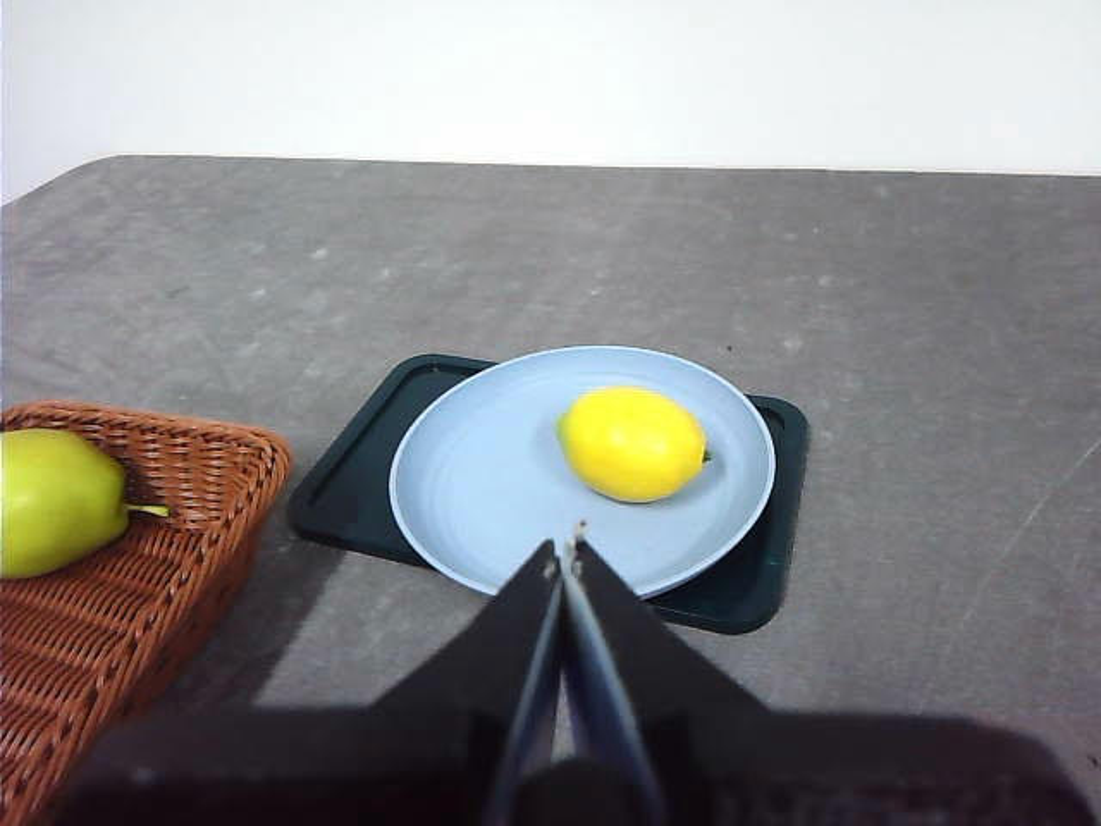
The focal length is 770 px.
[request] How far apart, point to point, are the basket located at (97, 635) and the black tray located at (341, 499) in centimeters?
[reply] 13.1 centimeters
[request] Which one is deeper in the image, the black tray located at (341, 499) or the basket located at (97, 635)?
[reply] the black tray
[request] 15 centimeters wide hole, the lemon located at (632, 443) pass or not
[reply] yep
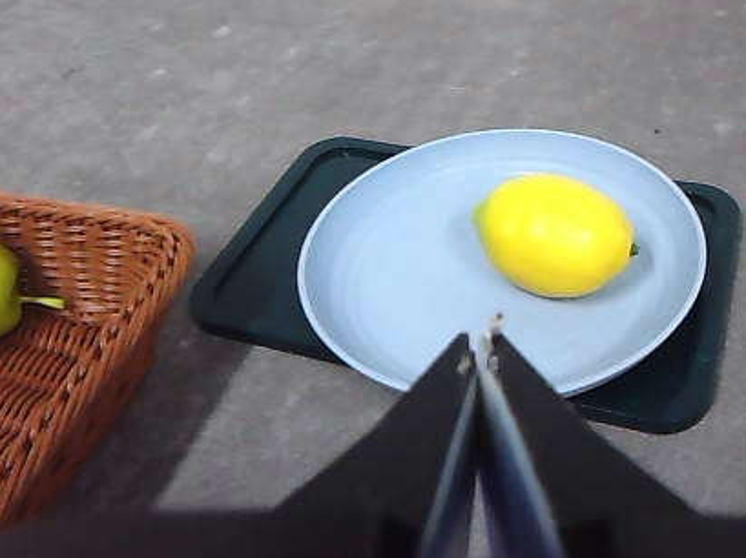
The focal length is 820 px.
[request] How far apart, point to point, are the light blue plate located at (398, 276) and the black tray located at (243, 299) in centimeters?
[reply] 8.3 centimeters
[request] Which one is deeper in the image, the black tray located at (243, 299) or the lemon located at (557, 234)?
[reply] the black tray
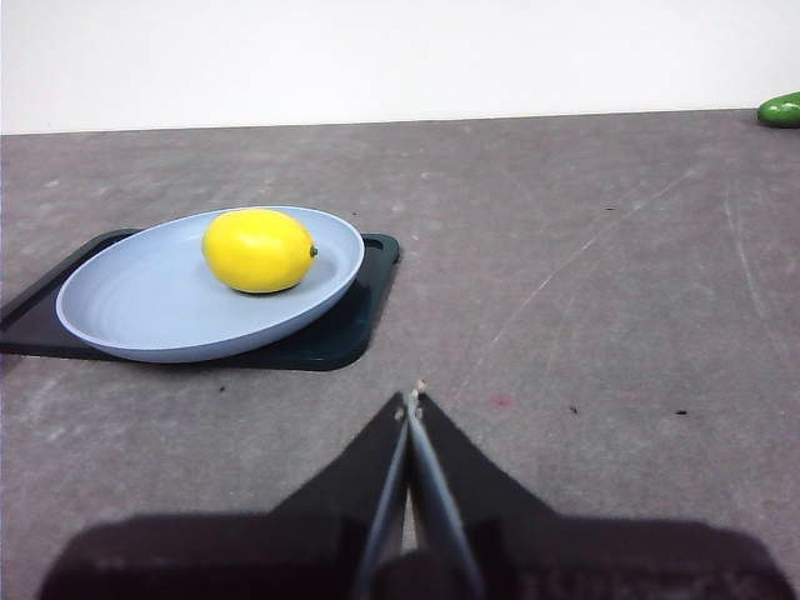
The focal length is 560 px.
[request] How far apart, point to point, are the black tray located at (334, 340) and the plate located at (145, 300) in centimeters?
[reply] 14.8 centimeters
